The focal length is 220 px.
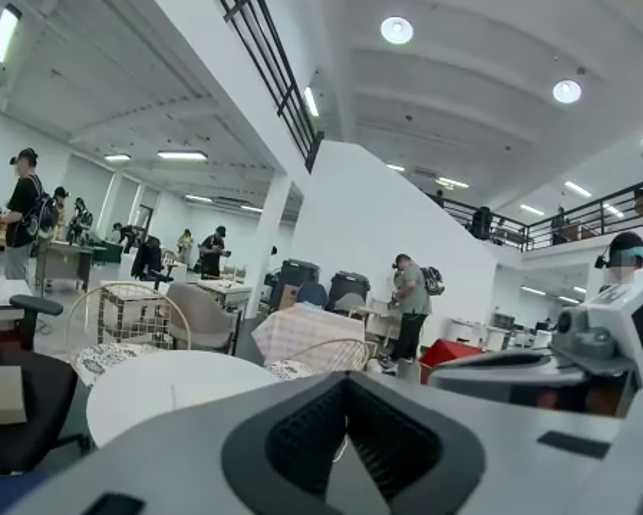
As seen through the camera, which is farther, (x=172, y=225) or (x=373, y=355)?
(x=172, y=225)

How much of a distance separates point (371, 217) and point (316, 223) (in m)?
1.044

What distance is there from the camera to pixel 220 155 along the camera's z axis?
12.442ft

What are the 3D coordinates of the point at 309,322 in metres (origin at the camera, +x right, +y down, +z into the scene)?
(-0.086, 0.432, 1.417)

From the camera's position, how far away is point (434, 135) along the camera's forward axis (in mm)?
5786

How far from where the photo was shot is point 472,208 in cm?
524.8

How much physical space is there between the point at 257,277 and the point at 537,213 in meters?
10.188

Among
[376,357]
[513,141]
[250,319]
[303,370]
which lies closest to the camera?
[303,370]

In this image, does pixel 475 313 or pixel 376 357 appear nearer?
pixel 376 357

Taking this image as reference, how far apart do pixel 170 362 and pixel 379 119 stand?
7505 mm

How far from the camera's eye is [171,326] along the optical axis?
116.4 cm

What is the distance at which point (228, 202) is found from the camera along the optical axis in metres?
5.984

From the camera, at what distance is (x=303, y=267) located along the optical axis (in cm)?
334.1

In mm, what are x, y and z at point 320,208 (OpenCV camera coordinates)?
(-22, -951, 4179)

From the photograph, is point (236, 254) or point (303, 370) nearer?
point (303, 370)

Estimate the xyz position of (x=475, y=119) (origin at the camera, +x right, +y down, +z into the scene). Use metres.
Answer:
(4.138, -3.905, 4.564)

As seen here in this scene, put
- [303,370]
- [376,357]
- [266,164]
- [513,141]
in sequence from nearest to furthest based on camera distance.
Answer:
[303,370] < [376,357] < [266,164] < [513,141]

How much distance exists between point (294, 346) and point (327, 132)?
6.906 m

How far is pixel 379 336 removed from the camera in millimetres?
3566

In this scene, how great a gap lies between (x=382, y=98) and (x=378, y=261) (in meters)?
4.794

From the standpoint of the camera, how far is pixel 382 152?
7.469m

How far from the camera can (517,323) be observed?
5409mm

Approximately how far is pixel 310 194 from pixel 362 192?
1019mm
